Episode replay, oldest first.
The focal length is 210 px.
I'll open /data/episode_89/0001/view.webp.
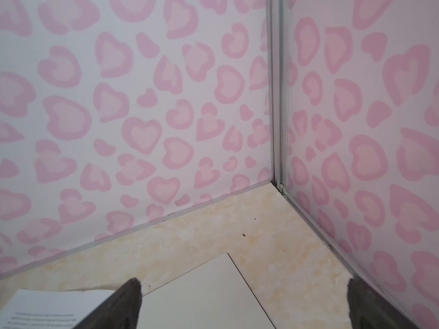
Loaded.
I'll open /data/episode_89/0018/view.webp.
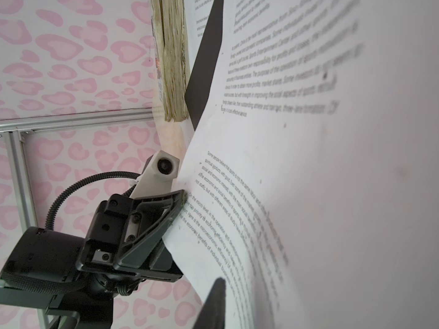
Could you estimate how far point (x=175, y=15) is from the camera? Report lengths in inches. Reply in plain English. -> About 11.6 inches.
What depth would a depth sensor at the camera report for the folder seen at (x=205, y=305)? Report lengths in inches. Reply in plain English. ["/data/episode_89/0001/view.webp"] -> Approximately 12.7 inches.
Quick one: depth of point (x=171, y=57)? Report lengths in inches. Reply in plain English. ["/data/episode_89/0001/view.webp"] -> I'd say 15.7 inches.
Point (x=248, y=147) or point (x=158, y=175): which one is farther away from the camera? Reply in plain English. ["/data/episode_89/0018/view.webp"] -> Probably point (x=158, y=175).
